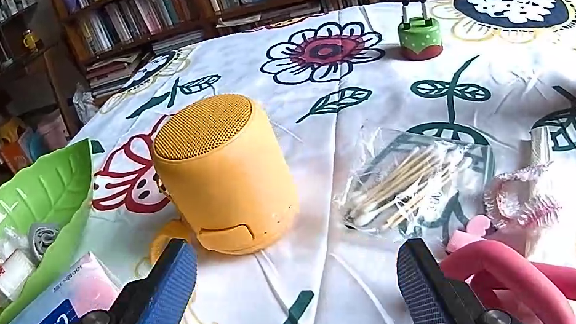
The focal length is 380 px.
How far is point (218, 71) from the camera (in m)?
0.476
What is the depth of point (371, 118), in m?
0.299
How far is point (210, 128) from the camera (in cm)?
19.8
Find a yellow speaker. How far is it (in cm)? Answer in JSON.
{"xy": [220, 165], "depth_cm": 18.4}
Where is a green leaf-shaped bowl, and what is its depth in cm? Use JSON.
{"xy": [52, 190], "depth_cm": 33.5}
